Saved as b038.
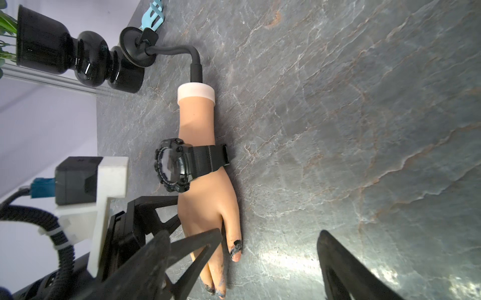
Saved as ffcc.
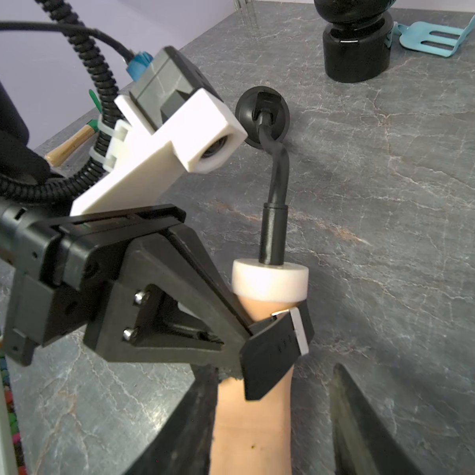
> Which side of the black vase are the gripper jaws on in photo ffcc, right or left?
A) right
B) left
B
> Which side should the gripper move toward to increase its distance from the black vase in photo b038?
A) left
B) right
B
